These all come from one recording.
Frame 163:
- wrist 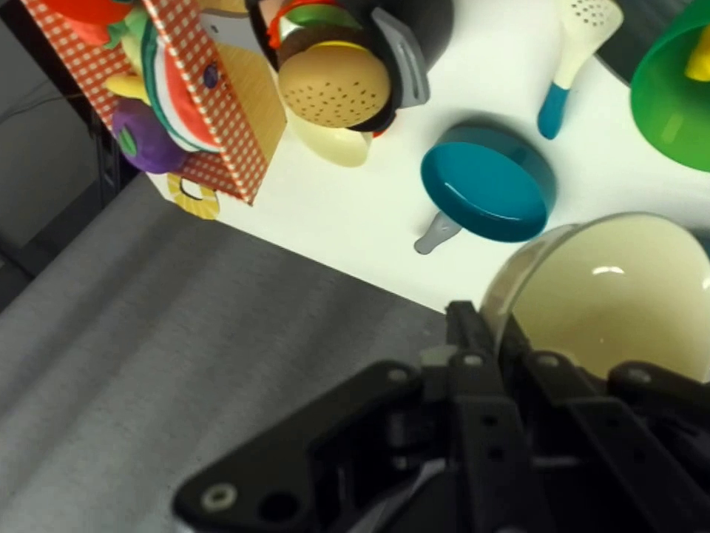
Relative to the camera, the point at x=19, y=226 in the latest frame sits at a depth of two hundred forty-three centimetres.
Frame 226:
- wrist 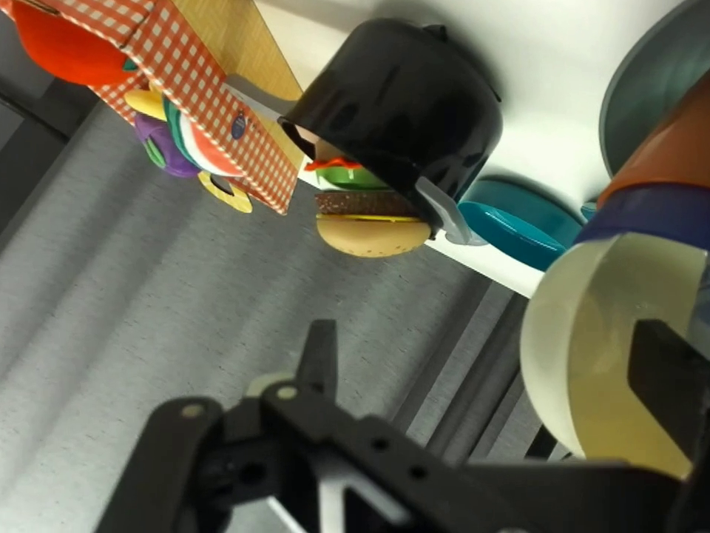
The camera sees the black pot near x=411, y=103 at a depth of twenty-eight centimetres.
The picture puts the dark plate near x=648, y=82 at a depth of nineteen centimetres.
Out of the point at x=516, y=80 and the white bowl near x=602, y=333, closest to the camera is the white bowl near x=602, y=333.
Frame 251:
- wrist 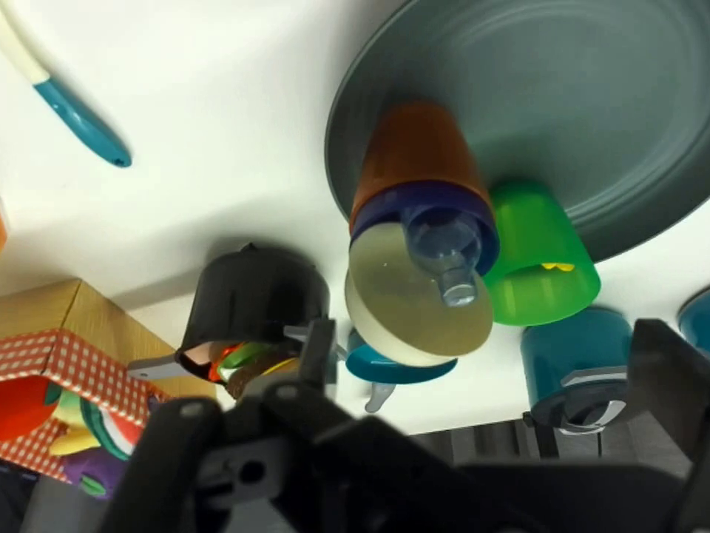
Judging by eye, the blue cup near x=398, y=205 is twenty-six centimetres from the camera.
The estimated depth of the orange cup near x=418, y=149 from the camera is twenty-eight centimetres.
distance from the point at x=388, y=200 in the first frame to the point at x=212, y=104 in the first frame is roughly twenty-one centimetres
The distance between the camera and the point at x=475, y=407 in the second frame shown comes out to one hundred eleven centimetres.
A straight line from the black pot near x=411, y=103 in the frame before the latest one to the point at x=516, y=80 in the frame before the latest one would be six centimetres long.
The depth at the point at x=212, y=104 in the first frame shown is forty-four centimetres.
